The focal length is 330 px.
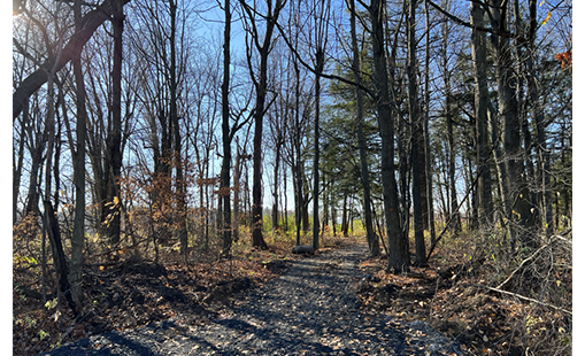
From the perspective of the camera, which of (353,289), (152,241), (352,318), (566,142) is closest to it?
(566,142)

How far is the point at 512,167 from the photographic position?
4.19 m

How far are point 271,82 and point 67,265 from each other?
32.9 ft

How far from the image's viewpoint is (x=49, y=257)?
12.7ft

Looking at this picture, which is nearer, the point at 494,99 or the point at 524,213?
the point at 524,213

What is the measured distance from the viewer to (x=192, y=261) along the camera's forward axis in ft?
21.7

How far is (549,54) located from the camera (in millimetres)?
3224

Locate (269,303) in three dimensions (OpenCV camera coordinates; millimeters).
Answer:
(-320, 1755, 4545)

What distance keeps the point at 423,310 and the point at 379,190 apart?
32.8ft

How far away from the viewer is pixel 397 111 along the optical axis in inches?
231

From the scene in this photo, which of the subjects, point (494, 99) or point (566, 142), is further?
point (494, 99)

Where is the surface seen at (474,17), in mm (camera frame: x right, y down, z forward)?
(3054, -2696, 5479)

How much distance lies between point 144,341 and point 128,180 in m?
3.07

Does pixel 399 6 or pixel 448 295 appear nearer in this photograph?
pixel 448 295

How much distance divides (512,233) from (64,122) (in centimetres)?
469

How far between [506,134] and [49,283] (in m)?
5.98

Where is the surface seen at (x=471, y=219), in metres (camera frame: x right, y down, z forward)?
(2.33, 0.55, 4.24)

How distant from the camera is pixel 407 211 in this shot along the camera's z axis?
6088 mm

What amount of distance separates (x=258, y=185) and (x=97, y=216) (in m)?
5.46

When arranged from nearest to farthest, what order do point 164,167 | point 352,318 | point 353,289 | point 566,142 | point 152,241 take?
point 566,142 < point 352,318 < point 353,289 < point 152,241 < point 164,167

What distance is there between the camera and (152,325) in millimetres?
3547

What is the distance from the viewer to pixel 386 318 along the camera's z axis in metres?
3.60

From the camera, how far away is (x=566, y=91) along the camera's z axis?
2675 millimetres
